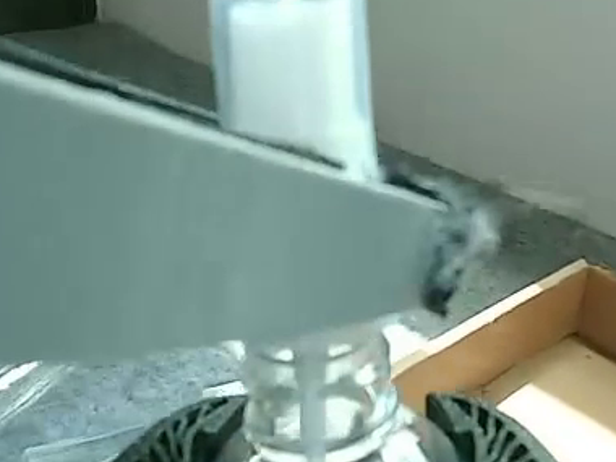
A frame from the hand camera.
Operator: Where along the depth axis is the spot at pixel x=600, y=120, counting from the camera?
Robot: 44.8 cm
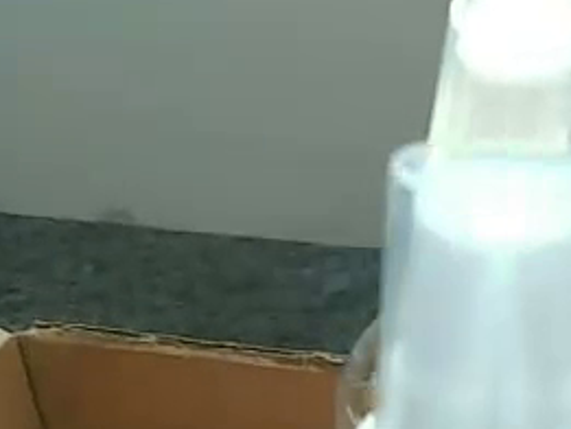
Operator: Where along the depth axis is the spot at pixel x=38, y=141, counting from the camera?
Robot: 40.1 cm
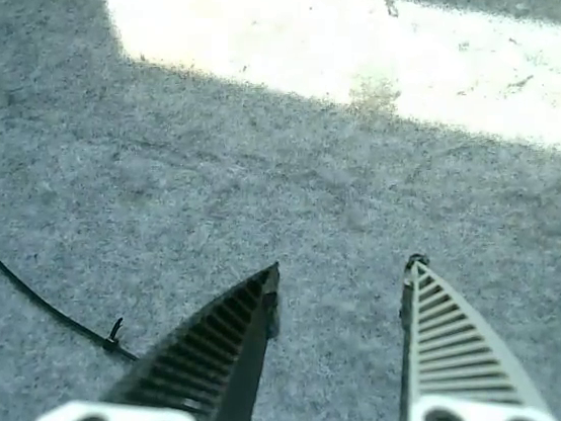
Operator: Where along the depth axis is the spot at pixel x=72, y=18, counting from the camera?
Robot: 25.4 cm
